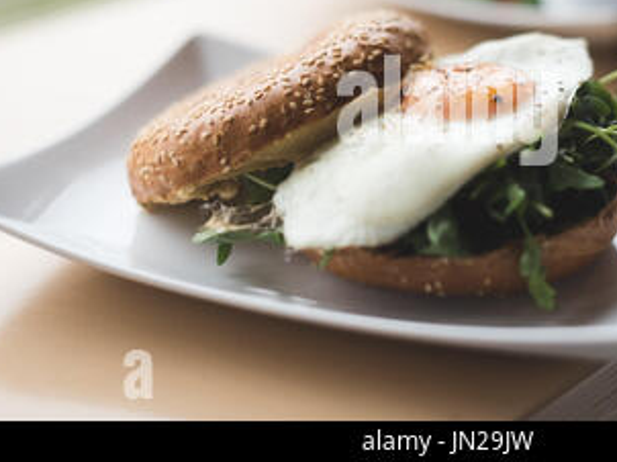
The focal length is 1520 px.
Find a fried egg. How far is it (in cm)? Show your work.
Position in the image: (430, 140)
Edges: (287, 234), (585, 45)
Size in the image = √((585 − 287)² + (234 − 45)²) = 353 px
True size ≈ 10.5 cm
Distance from the camera = focal length × true size ÷ size in the image = 1520 × 10.5 ÷ 353 = 45.2 cm
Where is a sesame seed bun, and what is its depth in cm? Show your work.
Position in the image: (481, 266)
Edges: (309, 258), (615, 229)
Size in the image = √((615 − 309)² + (258 − 229)²) = 307 px
True size ≈ 9.0 cm
Distance from the camera = focal length × true size ÷ size in the image = 1520 × 9.0 ÷ 307 = 44.6 cm
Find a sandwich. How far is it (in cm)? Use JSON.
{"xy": [405, 158], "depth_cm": 43.8}
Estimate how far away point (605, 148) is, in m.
0.479
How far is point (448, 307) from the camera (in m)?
0.448
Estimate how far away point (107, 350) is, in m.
0.441
